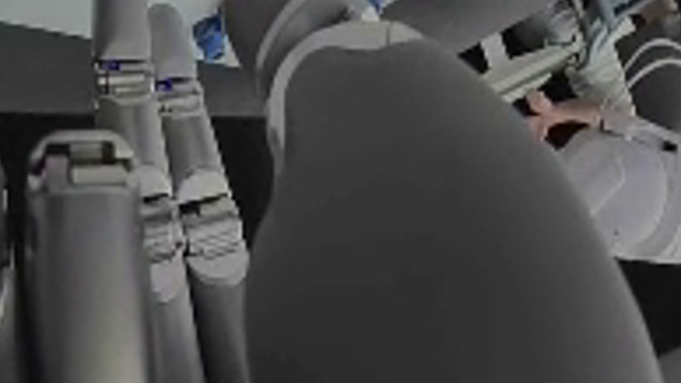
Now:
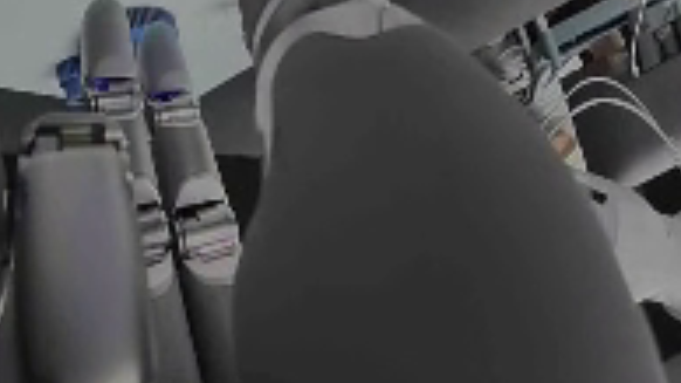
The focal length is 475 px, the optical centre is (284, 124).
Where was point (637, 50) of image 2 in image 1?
out of view
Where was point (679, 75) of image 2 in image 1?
out of view
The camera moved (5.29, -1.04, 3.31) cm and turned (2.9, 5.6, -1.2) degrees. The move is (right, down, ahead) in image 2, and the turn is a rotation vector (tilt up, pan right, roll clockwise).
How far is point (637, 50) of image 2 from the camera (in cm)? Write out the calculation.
In image 1: out of view, so can't triangulate
Estimated depth ≈ 119.3 cm
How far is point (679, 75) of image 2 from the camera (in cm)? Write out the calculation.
In image 1: out of view, so can't triangulate
Estimated depth ≈ 111.7 cm
